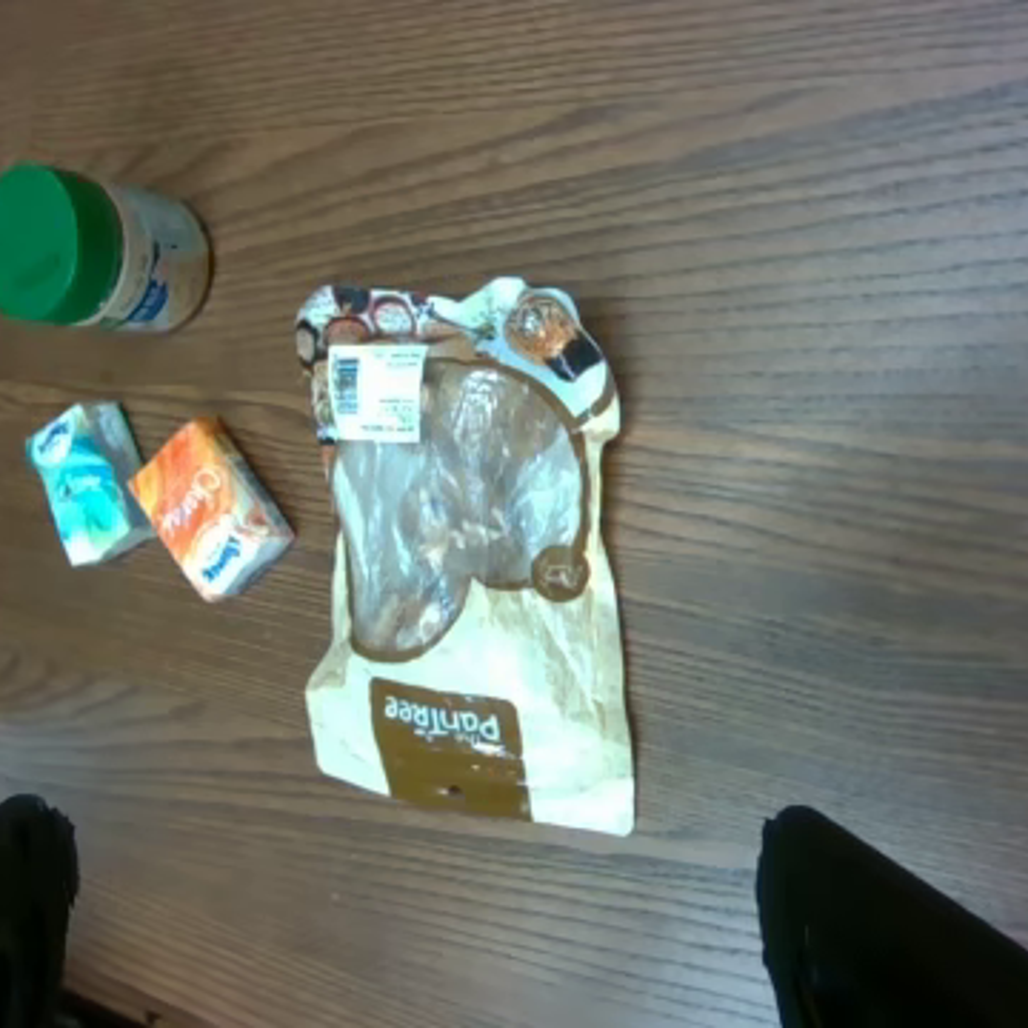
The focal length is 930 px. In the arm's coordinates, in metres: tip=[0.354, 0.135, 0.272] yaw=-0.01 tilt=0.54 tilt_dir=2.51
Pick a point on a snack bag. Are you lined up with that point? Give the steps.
Snack bag: at (472, 572)
Going straight down, the gripper lands at: (769, 525)
Gap right in the image: about -0.109 m
Gap up in the image: about -0.023 m
Image right, in the arm's axes = (cos(yaw), sin(yaw)) = (cos(-0.01), sin(-0.01)) = (1.000, -0.010)
Image up, in the arm's axes = (-sin(yaw), cos(yaw)) = (0.010, 1.000)
Move = gap right * image right + gap up * image up = -0.109 * (1.000, -0.010) + (-0.023) * (0.010, 1.000) = (-0.109, -0.022) m
New position = tip + move = (0.354, 0.135) + (-0.109, -0.022) = (0.245, 0.113) m
Length of the move = sqrt((-0.109)^2 + (-0.022)^2) = 0.111 m
Lined up (within 0.02 m)? 0.111 >= 0.02, so no
